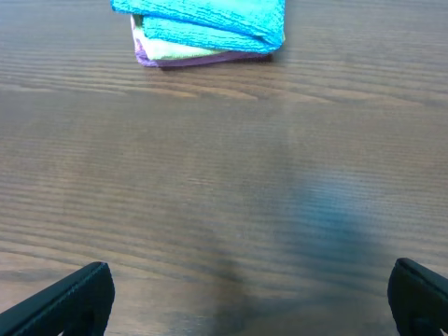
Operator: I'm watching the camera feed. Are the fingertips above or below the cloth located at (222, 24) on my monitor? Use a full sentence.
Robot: The fingertips appear below the cloth located at (222, 24) in the photo.
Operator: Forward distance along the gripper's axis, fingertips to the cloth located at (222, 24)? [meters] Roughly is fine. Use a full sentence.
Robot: Depth-wise, along the approach, the cloth located at (222, 24) lies in front of the fingers by 0.24 meters.
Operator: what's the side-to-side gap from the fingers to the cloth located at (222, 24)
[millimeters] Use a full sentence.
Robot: To line the gripper up with the cloth located at (222, 24), it needs to move 20 millimeters left.
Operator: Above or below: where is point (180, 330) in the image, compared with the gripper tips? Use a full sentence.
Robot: In the image, point (180, 330) is below the gripper tips.
